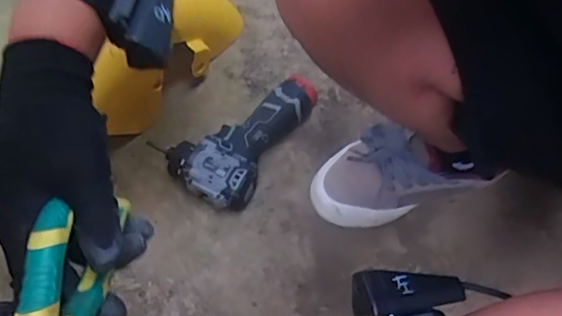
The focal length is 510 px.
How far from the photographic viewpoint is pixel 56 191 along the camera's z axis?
298 mm

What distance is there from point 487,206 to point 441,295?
1.141ft

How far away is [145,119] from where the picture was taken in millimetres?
651

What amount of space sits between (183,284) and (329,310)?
0.556ft

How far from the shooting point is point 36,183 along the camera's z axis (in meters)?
0.294

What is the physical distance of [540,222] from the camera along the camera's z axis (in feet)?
2.103

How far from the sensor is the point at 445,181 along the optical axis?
577 millimetres

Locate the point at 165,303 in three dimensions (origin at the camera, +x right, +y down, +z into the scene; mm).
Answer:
(-130, 163, 570)

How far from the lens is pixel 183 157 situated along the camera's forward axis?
1.944ft

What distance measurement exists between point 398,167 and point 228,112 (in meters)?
0.238

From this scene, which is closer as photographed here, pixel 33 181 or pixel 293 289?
pixel 33 181

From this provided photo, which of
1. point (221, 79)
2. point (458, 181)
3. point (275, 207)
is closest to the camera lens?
point (458, 181)

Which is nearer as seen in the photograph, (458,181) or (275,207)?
(458,181)

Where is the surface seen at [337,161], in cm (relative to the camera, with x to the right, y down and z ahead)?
(6.9, 0.5, 62.5)

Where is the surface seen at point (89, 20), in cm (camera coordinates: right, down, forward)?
(-12.2, -8.8, 32.3)

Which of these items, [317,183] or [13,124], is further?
[317,183]

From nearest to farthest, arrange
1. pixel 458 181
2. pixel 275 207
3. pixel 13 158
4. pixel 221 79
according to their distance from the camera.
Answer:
1. pixel 13 158
2. pixel 458 181
3. pixel 275 207
4. pixel 221 79

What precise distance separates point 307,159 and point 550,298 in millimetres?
379

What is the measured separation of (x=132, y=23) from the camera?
34.4cm

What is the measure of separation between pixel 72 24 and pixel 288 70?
42.7 centimetres

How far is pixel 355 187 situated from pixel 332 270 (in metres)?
0.101

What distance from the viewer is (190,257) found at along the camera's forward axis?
23.48 inches

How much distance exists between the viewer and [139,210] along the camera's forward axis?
631 millimetres
